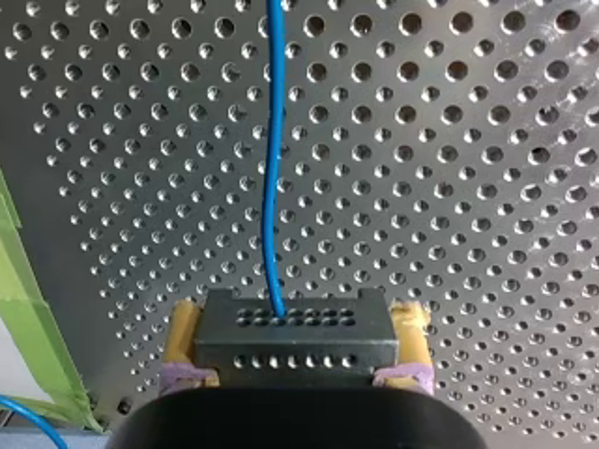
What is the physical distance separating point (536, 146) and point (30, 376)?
1.335 feet

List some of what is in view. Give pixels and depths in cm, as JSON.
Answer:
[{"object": "desk", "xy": [498, 188], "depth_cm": 27.6}]

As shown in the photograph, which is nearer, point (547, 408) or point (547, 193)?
point (547, 193)

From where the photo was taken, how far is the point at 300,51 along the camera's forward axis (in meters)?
0.25

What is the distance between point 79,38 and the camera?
26.5 cm

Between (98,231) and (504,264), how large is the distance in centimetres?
23.6

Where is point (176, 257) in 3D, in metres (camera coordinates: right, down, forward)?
(-0.074, 0.020, 0.340)

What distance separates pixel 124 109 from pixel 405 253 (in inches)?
6.56

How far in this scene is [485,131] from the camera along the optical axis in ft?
0.85

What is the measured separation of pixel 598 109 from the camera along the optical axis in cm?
24.6

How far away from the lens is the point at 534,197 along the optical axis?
0.28m

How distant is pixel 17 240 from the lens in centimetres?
35.5

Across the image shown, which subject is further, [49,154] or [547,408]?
[547,408]

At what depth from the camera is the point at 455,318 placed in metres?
0.33

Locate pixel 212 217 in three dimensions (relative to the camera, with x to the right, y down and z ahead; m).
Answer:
(-0.049, -0.004, 0.317)

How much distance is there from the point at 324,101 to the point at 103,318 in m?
0.23

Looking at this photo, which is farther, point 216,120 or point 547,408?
point 547,408

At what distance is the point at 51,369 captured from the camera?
1.432 ft
